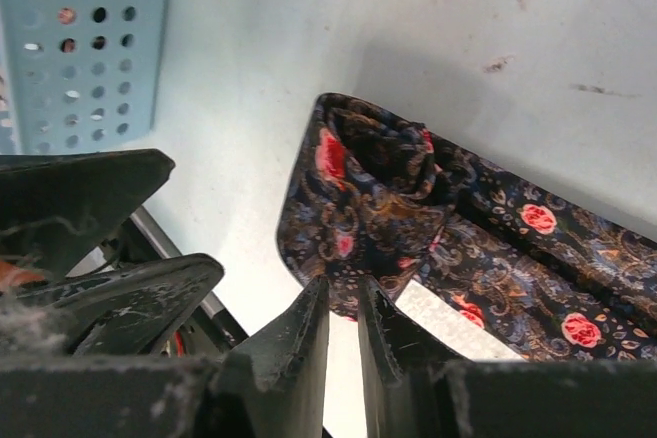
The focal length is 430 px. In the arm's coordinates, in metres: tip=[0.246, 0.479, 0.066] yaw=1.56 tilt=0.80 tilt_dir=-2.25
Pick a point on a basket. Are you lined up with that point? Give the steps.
Basket: pixel (70, 40)
Going straight down, the gripper lands at: (347, 278)
Offset right in the image ≈ -0.162 m
Offset up in the image ≈ 0.079 m
Image right, in the arm's axes = (cos(yaw), sin(yaw)) = (cos(1.56), sin(1.56)) = (0.011, 1.000)
Image up, in the arm's axes = (-sin(yaw), cos(yaw)) = (-1.000, 0.011)
Move = offset right * image right + offset up * image up = -0.162 * (0.011, 1.000) + 0.079 * (-1.000, 0.011) = (-0.081, -0.161) m
New position = tip + move = (0.246, 0.479) + (-0.081, -0.161) = (0.165, 0.318) m
Length of the move = sqrt((-0.081)^2 + (-0.161)^2) = 0.180 m
Lined up (within 0.02 m)? 0.180 >= 0.02, so no
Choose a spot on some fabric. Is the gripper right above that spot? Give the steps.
Fabric: pixel (406, 210)
Going straight down, the gripper lands at: (347, 278)
Offset right in the image ≈ 0.019 m
Offset up in the image ≈ 0.028 m
Image right, in the arm's axes = (cos(yaw), sin(yaw)) = (cos(1.56), sin(1.56)) = (0.011, 1.000)
Image up, in the arm's axes = (-sin(yaw), cos(yaw)) = (-1.000, 0.011)
Move = offset right * image right + offset up * image up = 0.019 * (0.011, 1.000) + 0.028 * (-1.000, 0.011) = (-0.028, 0.019) m
New position = tip + move = (0.246, 0.479) + (-0.028, 0.019) = (0.218, 0.498) m
Length of the move = sqrt((-0.028)^2 + 0.019^2) = 0.034 m
Lined up (within 0.02 m)? 0.034 >= 0.02, so no
